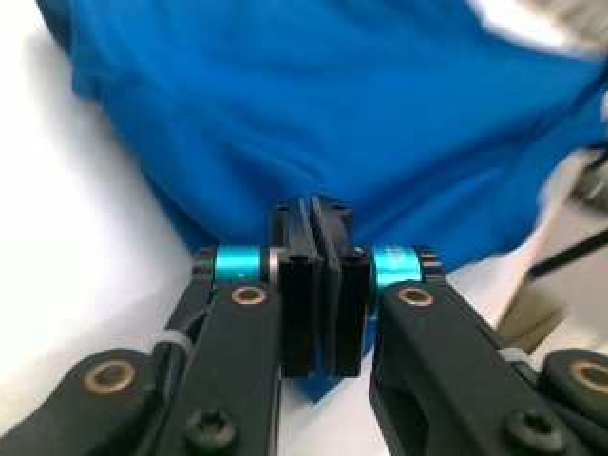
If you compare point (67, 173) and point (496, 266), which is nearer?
point (67, 173)

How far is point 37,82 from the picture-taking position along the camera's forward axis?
0.154 metres

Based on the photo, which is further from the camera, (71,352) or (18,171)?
(18,171)

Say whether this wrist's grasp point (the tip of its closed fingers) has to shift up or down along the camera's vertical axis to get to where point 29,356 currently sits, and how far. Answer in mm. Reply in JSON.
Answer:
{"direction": "down", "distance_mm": 27}

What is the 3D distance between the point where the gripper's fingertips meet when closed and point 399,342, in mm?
50

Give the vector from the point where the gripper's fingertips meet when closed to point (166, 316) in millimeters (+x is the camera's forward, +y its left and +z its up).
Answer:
(12, 43, -20)

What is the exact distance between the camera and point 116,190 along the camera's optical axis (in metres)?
0.142

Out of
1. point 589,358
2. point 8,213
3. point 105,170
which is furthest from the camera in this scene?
point 105,170

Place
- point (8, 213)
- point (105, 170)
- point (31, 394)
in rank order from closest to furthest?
point (31, 394) → point (8, 213) → point (105, 170)

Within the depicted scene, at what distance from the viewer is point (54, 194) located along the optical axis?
13.2 cm

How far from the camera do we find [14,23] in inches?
6.54

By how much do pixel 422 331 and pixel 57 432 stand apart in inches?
2.05

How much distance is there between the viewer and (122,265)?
129 mm

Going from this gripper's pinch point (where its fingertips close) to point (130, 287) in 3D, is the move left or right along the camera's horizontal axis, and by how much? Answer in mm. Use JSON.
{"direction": "left", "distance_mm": 55}

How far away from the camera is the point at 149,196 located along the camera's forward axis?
0.477 ft

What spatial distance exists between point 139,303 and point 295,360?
62mm

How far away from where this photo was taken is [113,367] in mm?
56

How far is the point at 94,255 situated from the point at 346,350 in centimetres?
8.7

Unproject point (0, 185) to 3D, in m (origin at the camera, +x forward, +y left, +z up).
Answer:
(0.126, 0.099, 0.014)

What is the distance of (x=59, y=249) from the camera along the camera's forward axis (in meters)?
0.123

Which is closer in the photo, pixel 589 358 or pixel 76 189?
pixel 589 358

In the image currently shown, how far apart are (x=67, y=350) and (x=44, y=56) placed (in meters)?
0.127

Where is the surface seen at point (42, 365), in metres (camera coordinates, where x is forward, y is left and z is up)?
(0.105, 0.070, -0.037)

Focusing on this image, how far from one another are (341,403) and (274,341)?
8.1 cm

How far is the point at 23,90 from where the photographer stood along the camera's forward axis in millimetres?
150

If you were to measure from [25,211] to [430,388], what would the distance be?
5.08 inches

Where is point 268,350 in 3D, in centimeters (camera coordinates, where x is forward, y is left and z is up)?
(6.0, 0.5, -1.8)
